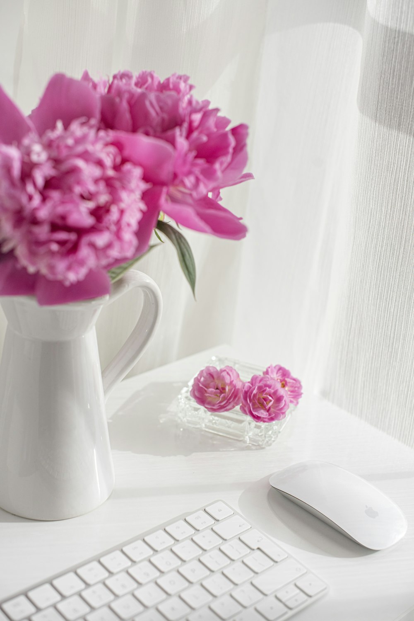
1. Between the white computer mouse located at [342, 502] and the crystal glass dish located at [232, 416], how far is it?
(A) 23.6 cm
(B) 6.7 cm
(C) 10.2 cm
(D) 15.5 cm
(D) 15.5 cm
2. Which of the crystal glass dish and the keyboard key located at [279, 576] is at the front, depth-wise?
(A) the keyboard key
(B) the crystal glass dish
(A) the keyboard key
3. What depth does the camera see the spot at pixel [349, 279] at?
(A) 97.9 cm
(B) 174.7 cm
(C) 54.9 cm
(A) 97.9 cm
4. What distance is the white computer mouse located at [342, 502] from the camera at?
(A) 71.7 cm
(B) 146.6 cm
(A) 71.7 cm
5. Is it the case that the spot at pixel [386, 66] lies farther from the camera than the spot at pixel [62, 88]?
(A) No
(B) Yes
(B) Yes
6. Compute the depth of the spot at pixel [186, 485] in camera coordinates.
(A) 116.1 cm
(B) 178.4 cm
(C) 75.6 cm
(D) 274.1 cm
(C) 75.6 cm
